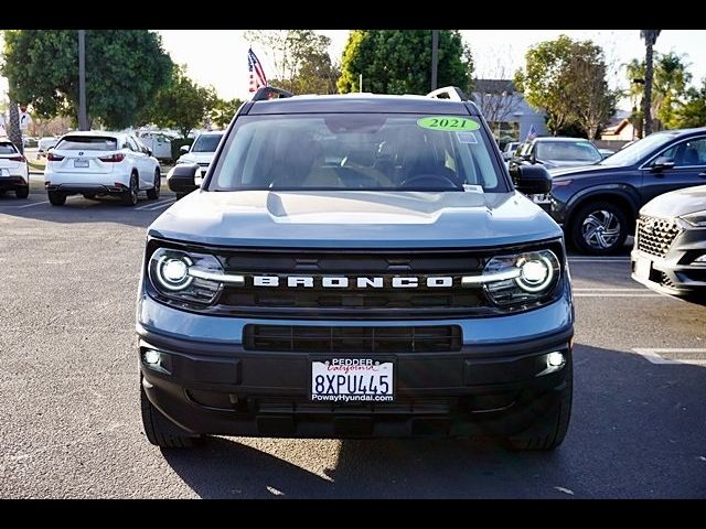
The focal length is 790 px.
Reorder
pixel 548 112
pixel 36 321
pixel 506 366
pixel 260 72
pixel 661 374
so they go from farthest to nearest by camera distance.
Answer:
pixel 548 112 > pixel 260 72 > pixel 36 321 > pixel 661 374 > pixel 506 366

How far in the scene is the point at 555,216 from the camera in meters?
11.0

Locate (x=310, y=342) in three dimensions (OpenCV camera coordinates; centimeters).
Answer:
(-17, 32, 319)

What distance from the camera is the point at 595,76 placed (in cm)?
4656

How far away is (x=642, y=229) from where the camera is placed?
6957mm

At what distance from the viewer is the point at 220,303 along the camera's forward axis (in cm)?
330

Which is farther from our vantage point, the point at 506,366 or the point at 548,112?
the point at 548,112

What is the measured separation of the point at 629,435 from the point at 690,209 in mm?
2781

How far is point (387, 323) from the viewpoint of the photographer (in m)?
3.18

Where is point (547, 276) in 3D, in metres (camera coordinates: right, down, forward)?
(0.85, 0.05, 3.43)

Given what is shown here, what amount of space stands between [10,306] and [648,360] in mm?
5549

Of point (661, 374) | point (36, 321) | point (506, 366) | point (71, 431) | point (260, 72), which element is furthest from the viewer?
point (260, 72)

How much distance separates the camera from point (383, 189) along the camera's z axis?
14.5ft

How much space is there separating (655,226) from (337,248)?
4332mm

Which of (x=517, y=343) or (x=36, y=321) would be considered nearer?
(x=517, y=343)

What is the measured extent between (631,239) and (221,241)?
35.0 ft

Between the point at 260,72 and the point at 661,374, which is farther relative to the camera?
the point at 260,72

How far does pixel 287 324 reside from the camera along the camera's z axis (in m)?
3.19

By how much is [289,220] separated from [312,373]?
0.70 metres

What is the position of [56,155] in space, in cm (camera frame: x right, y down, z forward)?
(-626, -230, 1661)

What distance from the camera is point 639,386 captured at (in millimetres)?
5074

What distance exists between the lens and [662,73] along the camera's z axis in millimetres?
58094

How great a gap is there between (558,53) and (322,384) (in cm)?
4842
